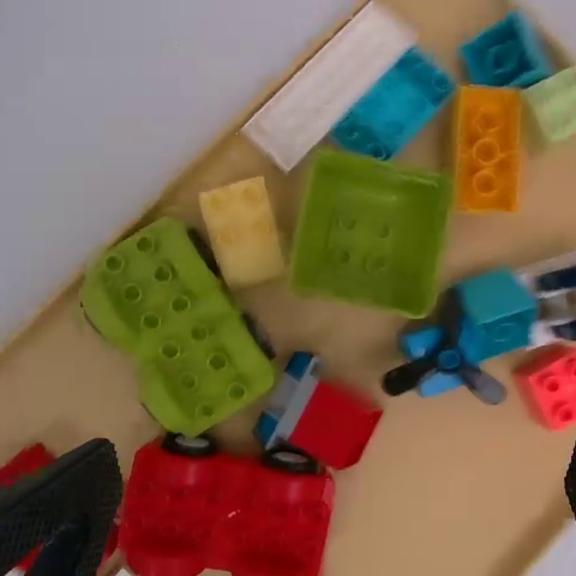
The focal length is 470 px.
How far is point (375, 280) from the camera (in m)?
0.223
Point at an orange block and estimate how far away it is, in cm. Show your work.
Position in the image: (486, 150)
Edges: (486, 87), (486, 211)
Span in pixels = 211 - 87 = 124 px
Actual span ~ 6.4 cm
Distance = focal length * actual span / span in pixels = 470 * 6.4 / 124 = 24.3 cm
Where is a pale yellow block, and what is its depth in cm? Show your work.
Position in the image: (243, 231)
Edges: (228, 183), (258, 284)
Span in pixels = sqrt((258 - 228)**2 + (284 - 183)**2) = 105 px
Actual span ~ 5.1 cm
Distance = focal length * actual span / span in pixels = 470 * 5.1 / 105 = 22.8 cm
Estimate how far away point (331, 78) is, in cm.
24.2
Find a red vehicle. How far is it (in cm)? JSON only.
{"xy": [231, 511], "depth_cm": 21.5}
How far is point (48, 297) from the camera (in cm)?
24.0
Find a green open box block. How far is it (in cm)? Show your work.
Position in the image: (370, 228)
Edges: (297, 218), (441, 248)
Span in pixels = sqrt((441 - 297)**2 + (248 - 218)**2) = 147 px
Actual span ~ 6.5 cm
Distance = focal length * actual span / span in pixels = 470 * 6.5 / 147 = 20.8 cm
